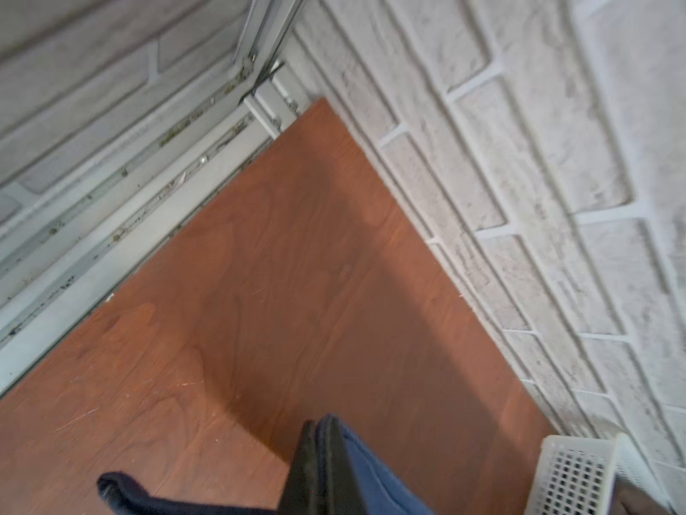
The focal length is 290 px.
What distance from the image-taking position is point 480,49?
0.765 ft

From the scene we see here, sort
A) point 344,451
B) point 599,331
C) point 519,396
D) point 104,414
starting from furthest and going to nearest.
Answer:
point 519,396 → point 599,331 → point 104,414 → point 344,451

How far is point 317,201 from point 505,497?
534 mm

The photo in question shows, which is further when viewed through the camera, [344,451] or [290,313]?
[290,313]

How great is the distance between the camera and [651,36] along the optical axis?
188 millimetres

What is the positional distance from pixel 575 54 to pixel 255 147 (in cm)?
26.5

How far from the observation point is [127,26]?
159 millimetres

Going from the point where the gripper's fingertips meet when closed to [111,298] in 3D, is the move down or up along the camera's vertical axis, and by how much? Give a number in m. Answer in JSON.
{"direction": "up", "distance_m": 0.025}

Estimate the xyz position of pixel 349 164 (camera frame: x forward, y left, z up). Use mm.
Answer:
(348, -5, 102)

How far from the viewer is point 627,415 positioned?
1.468 feet

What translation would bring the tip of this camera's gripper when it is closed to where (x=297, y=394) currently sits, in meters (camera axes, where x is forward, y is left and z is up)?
(0.197, 0.040, -0.077)

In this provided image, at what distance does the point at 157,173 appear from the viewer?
256mm

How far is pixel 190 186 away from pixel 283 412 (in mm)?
225

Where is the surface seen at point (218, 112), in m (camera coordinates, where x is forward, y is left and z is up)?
(0.302, 0.134, 0.143)

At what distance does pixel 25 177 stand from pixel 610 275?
1.647 ft

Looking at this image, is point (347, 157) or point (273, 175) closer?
point (273, 175)

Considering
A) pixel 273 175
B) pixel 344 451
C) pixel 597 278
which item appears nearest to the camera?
pixel 344 451

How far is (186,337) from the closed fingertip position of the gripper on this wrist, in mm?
193

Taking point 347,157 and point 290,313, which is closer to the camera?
point 290,313

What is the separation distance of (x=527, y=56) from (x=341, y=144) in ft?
0.595

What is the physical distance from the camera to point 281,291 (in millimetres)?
288

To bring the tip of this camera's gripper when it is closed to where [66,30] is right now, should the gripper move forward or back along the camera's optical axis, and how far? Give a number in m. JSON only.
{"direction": "forward", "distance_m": 0.038}

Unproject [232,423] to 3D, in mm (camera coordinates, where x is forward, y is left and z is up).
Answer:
(251, 102, -141)

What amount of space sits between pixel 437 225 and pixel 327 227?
0.150 metres

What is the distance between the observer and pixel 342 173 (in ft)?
1.121

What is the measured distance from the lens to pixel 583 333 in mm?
381

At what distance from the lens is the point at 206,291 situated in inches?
9.78
